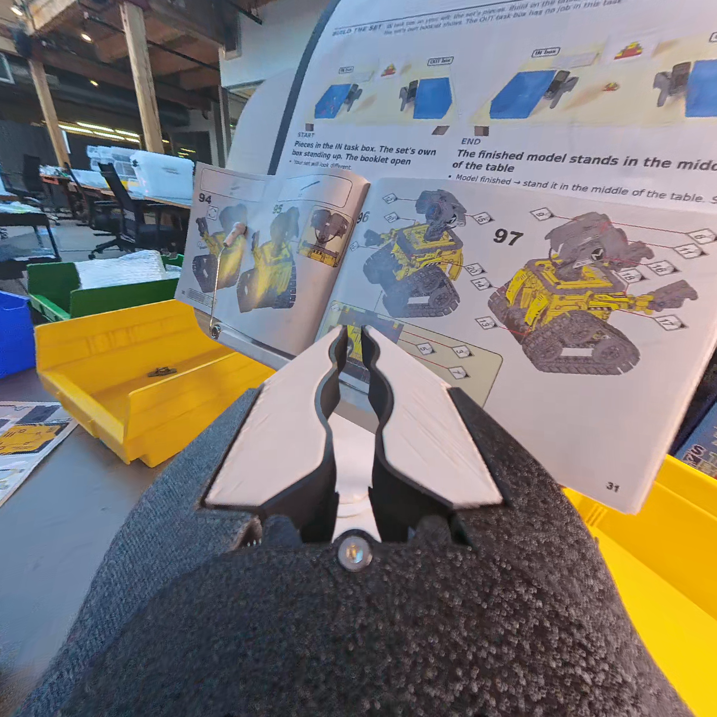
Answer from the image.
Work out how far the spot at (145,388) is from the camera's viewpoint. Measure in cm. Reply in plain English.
Depth: 26.7cm.

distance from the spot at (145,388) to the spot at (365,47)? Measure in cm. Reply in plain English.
I get 31.9cm.

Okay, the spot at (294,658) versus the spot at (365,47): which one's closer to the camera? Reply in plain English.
Closer: the spot at (294,658)

